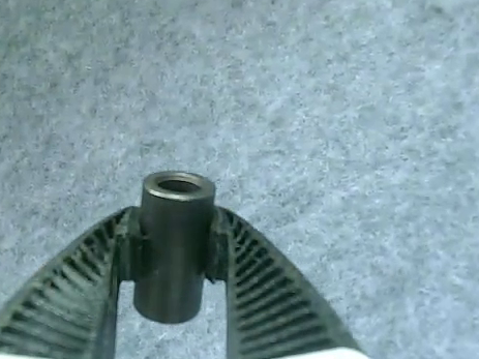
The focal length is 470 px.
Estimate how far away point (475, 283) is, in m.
0.164
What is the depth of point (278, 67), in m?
0.210
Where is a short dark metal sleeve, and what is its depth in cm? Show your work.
Location: (177, 211)
Edges: (161, 322), (182, 172)
Apparent span = sqrt((182 - 161)^2 + (322 - 172)^2) = 151 px
Physical span: about 3.9 cm
Distance = focal length * physical span / apparent span = 470 * 3.9 / 151 = 12.1 cm
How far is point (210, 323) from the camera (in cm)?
18.6
